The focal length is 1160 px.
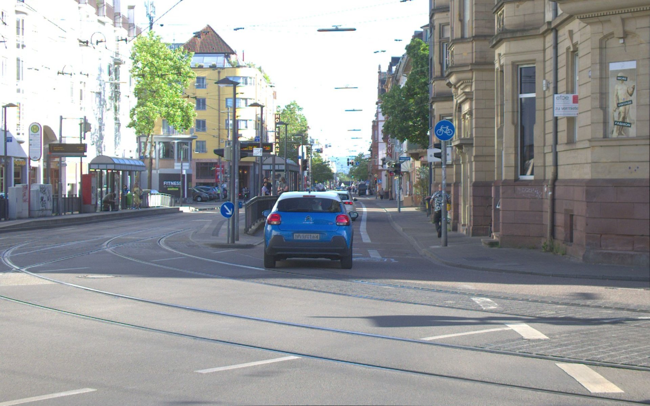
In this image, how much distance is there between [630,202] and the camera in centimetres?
2300

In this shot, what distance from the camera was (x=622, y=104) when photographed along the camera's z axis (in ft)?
76.4

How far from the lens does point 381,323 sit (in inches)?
556

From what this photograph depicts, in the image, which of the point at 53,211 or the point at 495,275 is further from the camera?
the point at 53,211

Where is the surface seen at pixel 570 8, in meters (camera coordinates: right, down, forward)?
(5.86, -4.48, 27.45)

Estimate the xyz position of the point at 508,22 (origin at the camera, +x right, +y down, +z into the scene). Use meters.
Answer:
(5.00, -4.73, 31.23)

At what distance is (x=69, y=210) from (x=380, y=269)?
86.0 feet

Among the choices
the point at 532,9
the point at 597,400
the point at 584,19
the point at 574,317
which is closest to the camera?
the point at 597,400

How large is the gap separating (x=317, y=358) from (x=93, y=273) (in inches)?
402

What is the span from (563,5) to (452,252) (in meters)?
6.49

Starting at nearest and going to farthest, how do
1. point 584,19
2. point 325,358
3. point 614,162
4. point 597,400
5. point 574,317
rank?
point 597,400 < point 325,358 < point 574,317 < point 614,162 < point 584,19

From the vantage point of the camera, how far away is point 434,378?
10195 millimetres

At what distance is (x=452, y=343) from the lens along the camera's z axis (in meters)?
12.3

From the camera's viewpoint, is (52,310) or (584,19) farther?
(584,19)

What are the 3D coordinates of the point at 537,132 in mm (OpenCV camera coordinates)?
(5943, -1842, 32113)

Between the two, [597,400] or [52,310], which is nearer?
[597,400]

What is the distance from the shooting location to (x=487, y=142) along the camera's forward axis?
3748 centimetres

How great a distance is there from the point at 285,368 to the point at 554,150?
63.6ft

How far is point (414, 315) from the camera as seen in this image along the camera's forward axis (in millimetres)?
14775

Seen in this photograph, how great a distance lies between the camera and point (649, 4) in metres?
22.3

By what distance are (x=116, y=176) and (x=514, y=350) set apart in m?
53.3

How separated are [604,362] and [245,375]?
342 cm

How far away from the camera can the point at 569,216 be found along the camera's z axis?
27.1m
